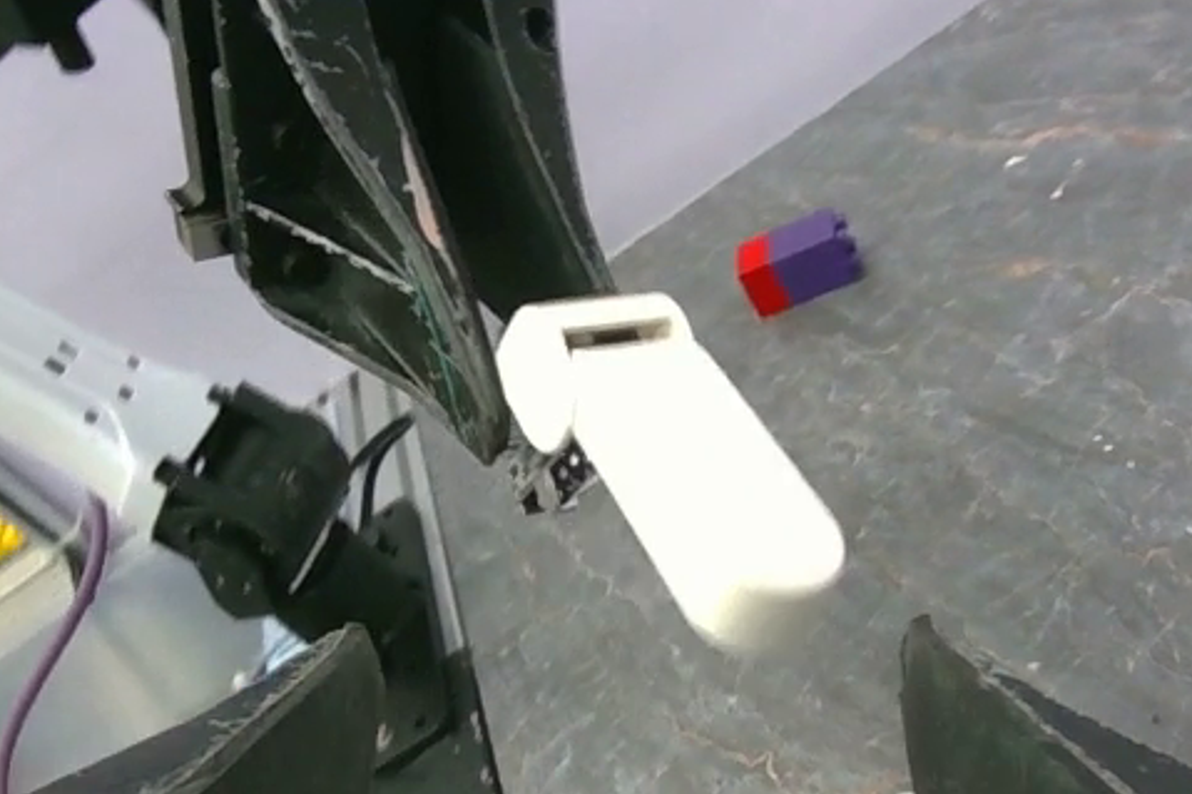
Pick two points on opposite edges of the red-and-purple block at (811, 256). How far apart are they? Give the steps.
Actual size ≈ 6.2 cm
Edge pixels: (743, 285), (851, 240)
Size in the image = √((851 - 743)² + (285 - 240)²) = 117 px
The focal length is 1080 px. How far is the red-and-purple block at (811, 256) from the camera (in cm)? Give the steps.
Depth = focal length · actual size / size in the image = 1080 · 6.2 / 117 = 57.2 cm
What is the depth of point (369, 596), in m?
0.550
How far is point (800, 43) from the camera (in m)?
0.780
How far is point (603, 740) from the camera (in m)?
0.460
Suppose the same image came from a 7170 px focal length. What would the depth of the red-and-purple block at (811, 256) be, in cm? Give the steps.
Depth = focal length · actual size / size in the image = 7170 · 6.2 / 117 = 379.9 cm
